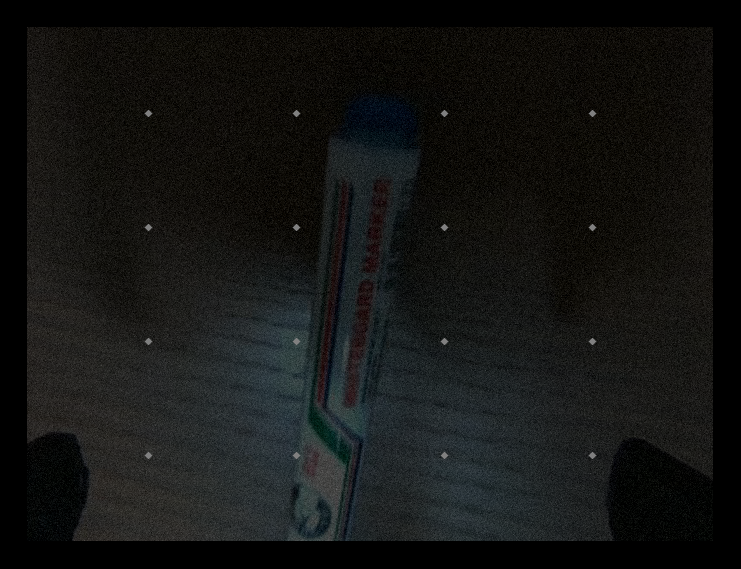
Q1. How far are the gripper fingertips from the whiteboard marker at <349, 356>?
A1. From the end effector fingertips to the whiteboard marker at <349, 356> it is 21 mm.

